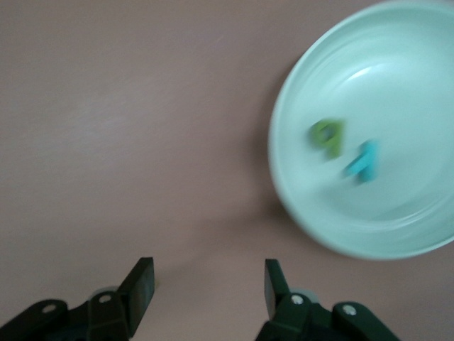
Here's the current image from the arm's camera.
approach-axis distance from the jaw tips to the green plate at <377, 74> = 7.6 cm
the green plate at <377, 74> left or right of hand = right
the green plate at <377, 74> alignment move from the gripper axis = 13.5 cm to the right, then 13.2 cm up
